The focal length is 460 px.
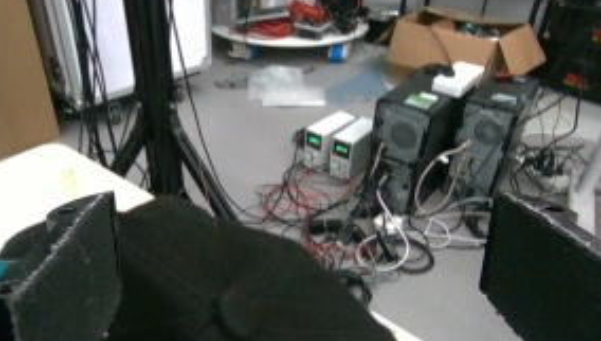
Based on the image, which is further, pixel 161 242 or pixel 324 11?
pixel 324 11

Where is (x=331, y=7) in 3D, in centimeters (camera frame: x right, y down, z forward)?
(18.1, -100.3, 291.8)

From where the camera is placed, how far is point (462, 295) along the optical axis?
4.096 feet

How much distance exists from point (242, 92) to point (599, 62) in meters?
1.673

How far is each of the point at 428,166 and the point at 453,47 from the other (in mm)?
1039

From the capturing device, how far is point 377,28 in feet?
9.935

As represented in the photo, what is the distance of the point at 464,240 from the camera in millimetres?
1421

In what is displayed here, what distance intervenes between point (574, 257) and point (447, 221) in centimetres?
148.2

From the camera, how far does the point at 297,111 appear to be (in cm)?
214.8

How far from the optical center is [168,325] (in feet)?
0.571

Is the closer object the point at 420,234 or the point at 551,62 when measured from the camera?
the point at 420,234

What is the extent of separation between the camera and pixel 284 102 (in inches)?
87.22

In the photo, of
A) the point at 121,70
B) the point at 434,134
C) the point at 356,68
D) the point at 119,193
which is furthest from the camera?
the point at 356,68

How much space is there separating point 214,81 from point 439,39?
3.677ft

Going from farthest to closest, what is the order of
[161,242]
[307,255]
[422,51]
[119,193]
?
[422,51], [119,193], [307,255], [161,242]

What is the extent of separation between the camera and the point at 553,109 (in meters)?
2.255

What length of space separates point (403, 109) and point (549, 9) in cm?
151.7

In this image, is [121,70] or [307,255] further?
[121,70]

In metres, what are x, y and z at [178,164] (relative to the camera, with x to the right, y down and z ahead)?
(-0.363, -0.019, 1.346)

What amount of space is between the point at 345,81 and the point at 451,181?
1129 mm

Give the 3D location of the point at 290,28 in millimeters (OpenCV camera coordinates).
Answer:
(-61, -806, 2668)

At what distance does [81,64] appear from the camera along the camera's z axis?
0.974 meters

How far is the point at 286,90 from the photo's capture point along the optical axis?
2.342 m
